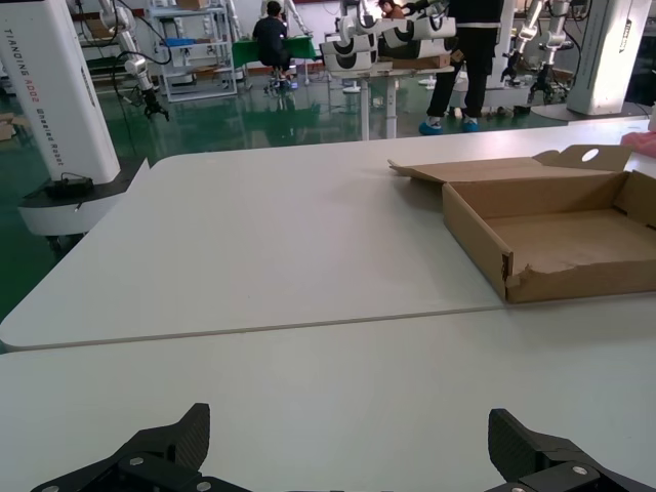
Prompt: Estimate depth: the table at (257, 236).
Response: 53 cm, roughly.

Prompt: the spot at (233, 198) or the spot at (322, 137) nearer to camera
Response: The spot at (233, 198).

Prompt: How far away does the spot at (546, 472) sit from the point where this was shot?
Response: I'd say 11 cm.

